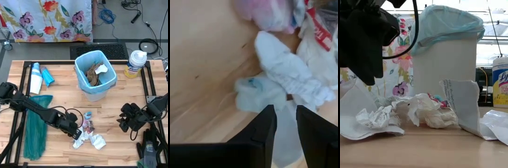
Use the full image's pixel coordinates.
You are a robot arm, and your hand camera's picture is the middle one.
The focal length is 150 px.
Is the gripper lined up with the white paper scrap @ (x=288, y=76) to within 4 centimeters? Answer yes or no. yes
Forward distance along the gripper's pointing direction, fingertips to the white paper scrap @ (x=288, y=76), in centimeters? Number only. 2.5
